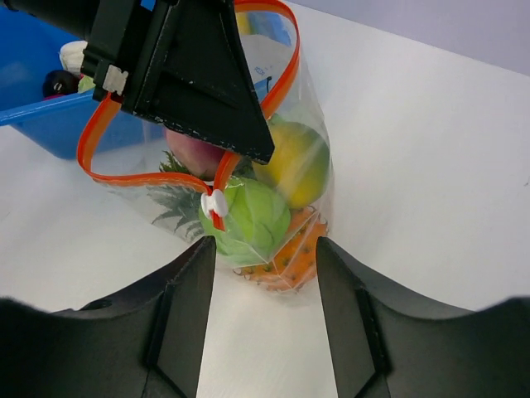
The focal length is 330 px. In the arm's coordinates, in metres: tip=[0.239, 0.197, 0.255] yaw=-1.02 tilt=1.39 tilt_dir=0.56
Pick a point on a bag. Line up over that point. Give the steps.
Bag: pixel (266, 211)
Spot straight below the gripper: (278, 330)
Error right in the image ≈ -0.003 m
Error up in the image ≈ 0.045 m
Image right, in the arm's axes = (cos(yaw), sin(yaw)) = (cos(-1.02), sin(-1.02)) = (0.523, -0.852)
Image up, in the arm's axes = (-sin(yaw), cos(yaw)) = (0.852, 0.523)
Move = error right × image right + error up × image up = -0.003 × (0.523, -0.852) + 0.045 × (0.852, 0.523) = (0.037, 0.026) m
New position = tip + move = (0.239, 0.197) + (0.037, 0.026) = (0.276, 0.223) m
Length of the move = √(0.037² + 0.026²) = 0.045 m
Lined up before moving (within 0.02 m)? 0.045 ≥ 0.02, so no
